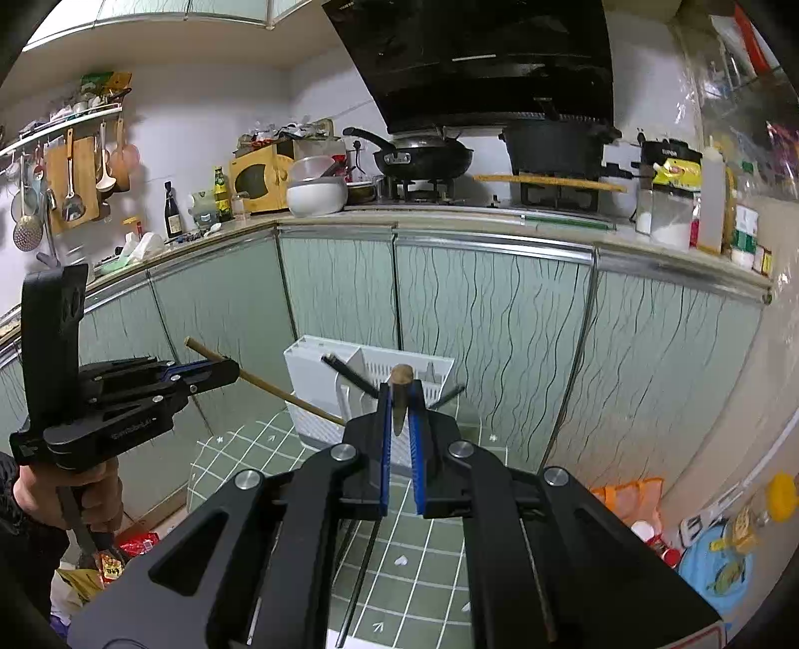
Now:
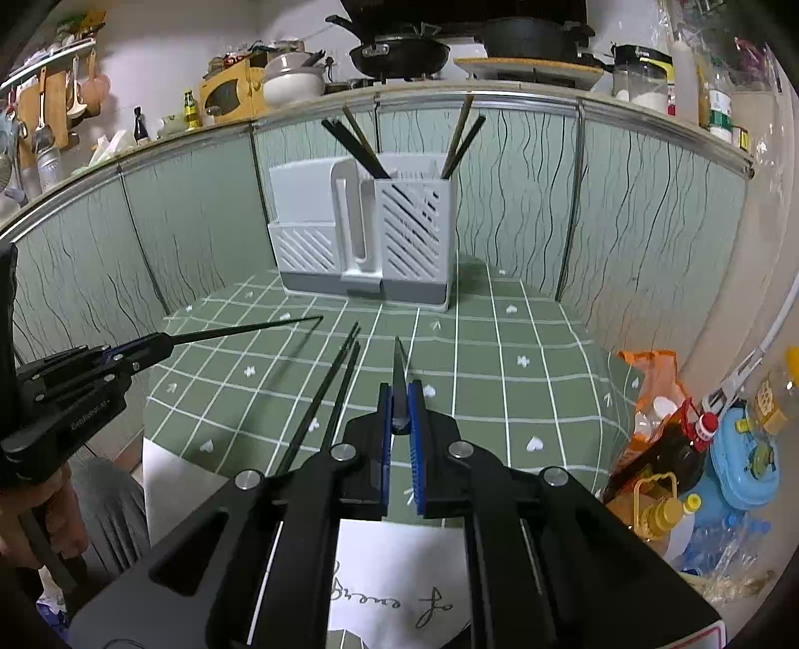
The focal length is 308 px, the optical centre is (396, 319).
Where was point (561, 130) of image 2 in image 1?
[573, 279]
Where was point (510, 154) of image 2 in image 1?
[521, 301]
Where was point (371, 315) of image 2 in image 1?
hidden
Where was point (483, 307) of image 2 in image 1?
hidden
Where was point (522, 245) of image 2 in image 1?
[526, 384]
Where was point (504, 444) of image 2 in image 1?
[448, 604]
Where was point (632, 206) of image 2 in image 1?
[636, 354]
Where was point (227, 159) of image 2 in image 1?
[254, 263]
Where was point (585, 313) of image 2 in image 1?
[581, 444]
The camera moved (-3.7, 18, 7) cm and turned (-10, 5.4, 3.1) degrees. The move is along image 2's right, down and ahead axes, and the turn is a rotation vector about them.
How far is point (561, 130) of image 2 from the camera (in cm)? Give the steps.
Same point in image 1: (573, 279)
Lens distortion: too large to triangulate
Estimated depth ≈ 44.6 cm
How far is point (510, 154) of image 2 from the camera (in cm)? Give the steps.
Same point in image 1: (521, 301)
Lens distortion: too large to triangulate
Estimated depth ≈ 52.5 cm
